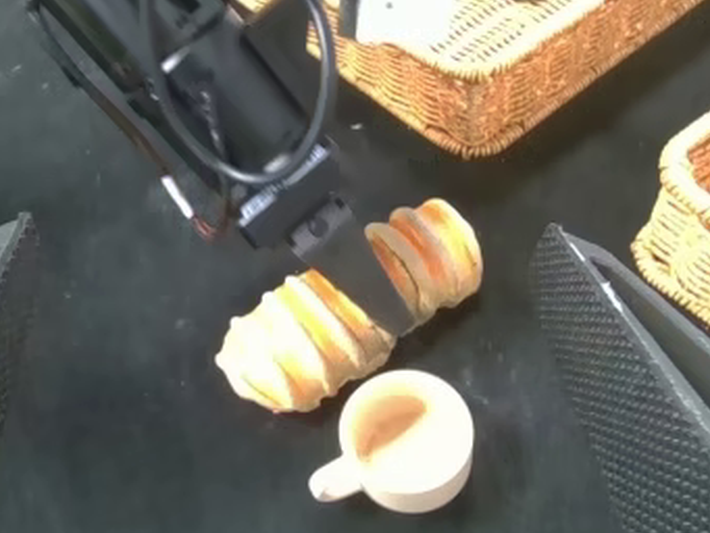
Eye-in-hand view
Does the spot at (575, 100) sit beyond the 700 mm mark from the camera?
No
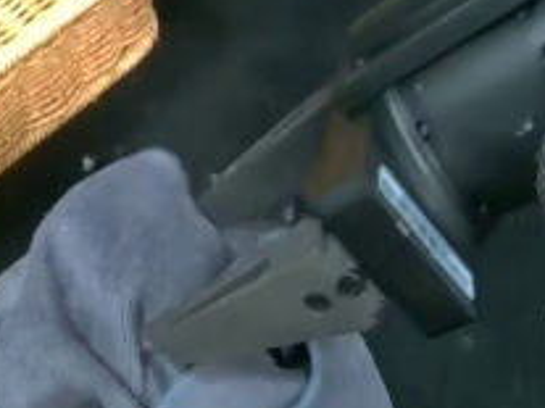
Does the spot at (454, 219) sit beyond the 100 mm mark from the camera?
Yes
